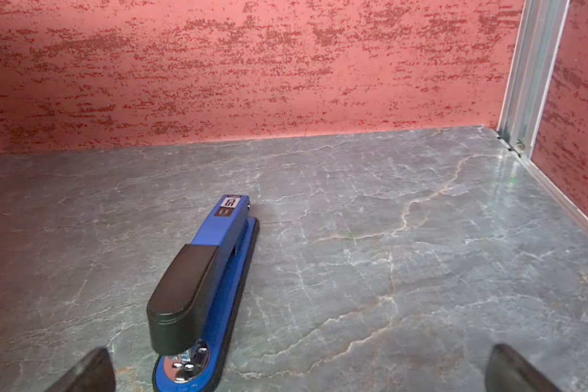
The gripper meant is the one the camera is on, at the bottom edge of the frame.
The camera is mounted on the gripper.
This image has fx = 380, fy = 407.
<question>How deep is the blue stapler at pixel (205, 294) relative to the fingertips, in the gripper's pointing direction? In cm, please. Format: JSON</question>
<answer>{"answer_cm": 10}</answer>
